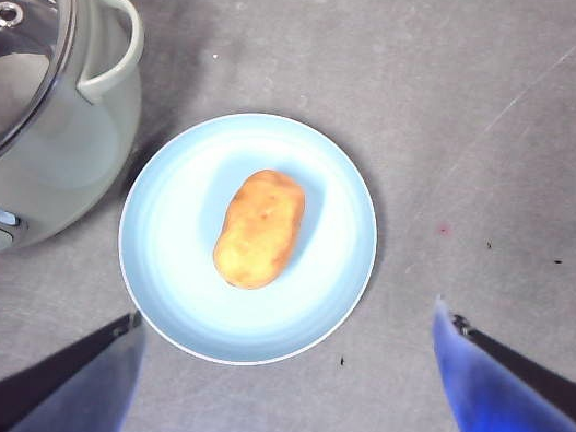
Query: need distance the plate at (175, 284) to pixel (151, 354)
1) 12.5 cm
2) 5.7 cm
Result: 2
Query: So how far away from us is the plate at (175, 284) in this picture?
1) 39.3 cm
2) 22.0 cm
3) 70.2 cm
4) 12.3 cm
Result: 1
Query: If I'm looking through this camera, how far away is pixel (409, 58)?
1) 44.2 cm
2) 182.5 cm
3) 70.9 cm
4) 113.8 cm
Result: 1
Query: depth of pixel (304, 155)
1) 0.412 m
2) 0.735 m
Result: 1
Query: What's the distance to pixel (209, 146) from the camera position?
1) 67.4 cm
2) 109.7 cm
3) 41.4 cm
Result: 3
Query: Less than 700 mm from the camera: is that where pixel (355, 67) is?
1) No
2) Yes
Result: 2
